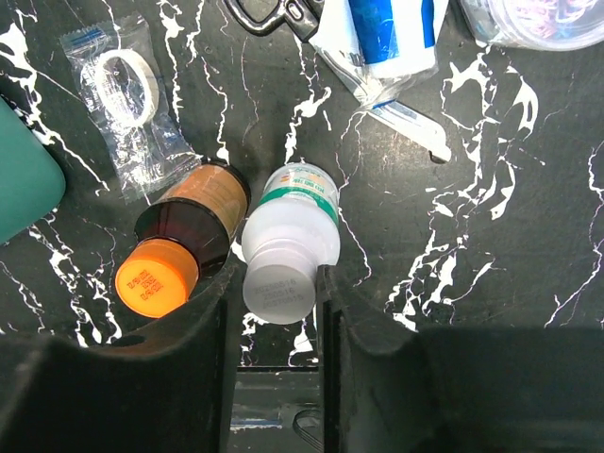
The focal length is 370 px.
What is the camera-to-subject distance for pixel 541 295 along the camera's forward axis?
0.830ft

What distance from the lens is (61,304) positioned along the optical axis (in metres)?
0.280

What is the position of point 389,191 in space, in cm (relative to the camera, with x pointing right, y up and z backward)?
(5.2, 2.3, -22.3)

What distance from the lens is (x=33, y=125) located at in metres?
0.216

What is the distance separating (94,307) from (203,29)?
0.214 m

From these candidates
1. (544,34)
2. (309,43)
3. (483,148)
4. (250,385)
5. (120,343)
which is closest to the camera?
(120,343)

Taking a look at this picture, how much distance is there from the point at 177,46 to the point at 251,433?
0.319 metres

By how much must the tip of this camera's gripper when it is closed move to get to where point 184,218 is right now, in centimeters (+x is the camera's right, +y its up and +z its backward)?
(-4.4, 2.2, -1.3)

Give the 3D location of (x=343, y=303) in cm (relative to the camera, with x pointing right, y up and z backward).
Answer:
(1.1, -1.9, -9.9)

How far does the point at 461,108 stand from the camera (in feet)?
0.653

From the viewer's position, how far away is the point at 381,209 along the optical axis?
0.229 metres

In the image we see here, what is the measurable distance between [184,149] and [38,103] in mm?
86

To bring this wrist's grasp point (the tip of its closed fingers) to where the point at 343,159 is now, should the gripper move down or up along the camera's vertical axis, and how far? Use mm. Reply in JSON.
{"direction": "up", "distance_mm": 58}

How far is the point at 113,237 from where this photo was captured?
249 millimetres

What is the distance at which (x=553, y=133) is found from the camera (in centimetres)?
20.3

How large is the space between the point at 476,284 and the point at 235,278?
0.189 metres

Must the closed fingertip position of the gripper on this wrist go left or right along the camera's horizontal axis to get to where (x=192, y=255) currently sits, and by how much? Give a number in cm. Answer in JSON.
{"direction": "left", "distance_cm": 3.7}

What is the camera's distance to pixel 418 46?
0.157 meters

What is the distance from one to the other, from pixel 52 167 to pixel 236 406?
0.786ft

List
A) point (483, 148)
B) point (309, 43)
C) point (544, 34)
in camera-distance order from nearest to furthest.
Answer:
point (544, 34) → point (309, 43) → point (483, 148)

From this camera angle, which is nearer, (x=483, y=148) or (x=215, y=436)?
(x=215, y=436)

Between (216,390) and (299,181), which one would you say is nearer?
(216,390)

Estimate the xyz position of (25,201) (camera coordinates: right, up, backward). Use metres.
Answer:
(-0.147, 0.015, -0.195)

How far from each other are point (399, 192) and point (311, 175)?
0.058 meters

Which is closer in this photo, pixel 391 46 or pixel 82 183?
pixel 391 46

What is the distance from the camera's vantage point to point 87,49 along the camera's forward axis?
0.188 m

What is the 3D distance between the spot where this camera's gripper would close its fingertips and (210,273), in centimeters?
3.9
